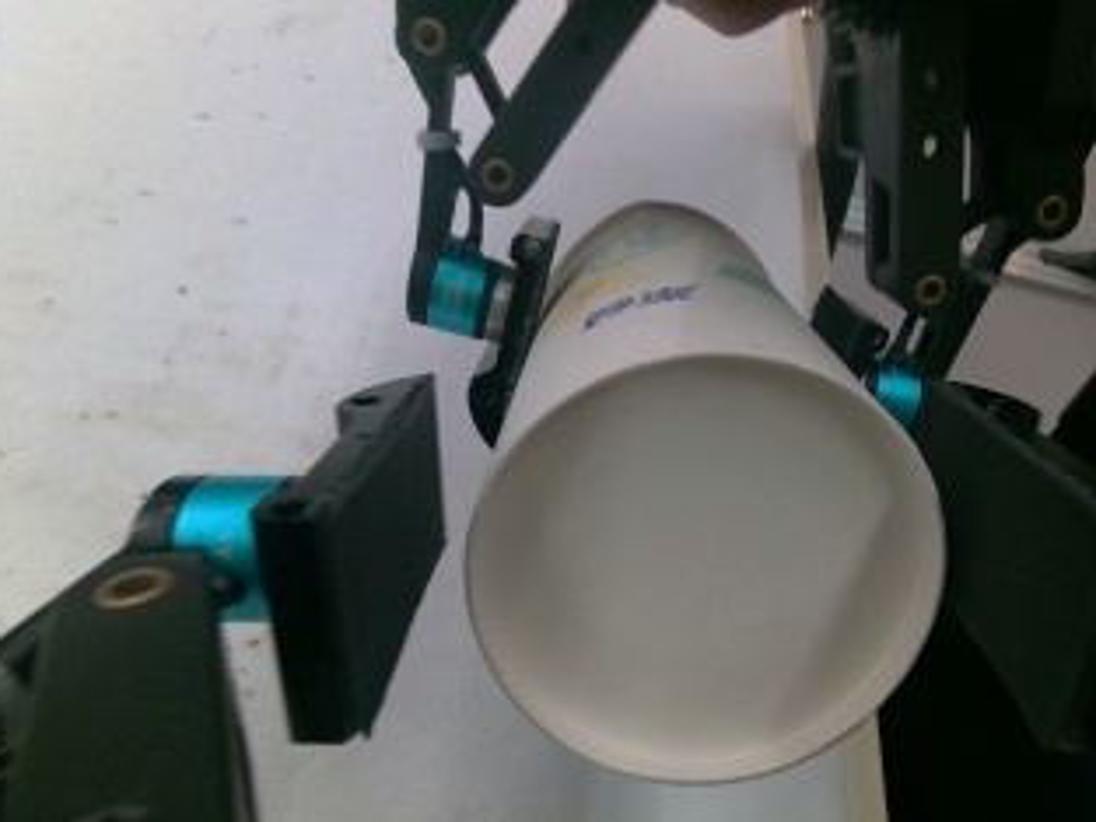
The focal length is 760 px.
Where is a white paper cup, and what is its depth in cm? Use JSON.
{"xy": [705, 554], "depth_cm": 7.6}
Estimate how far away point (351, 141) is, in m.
0.275
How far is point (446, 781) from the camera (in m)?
0.169
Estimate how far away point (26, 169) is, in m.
0.244
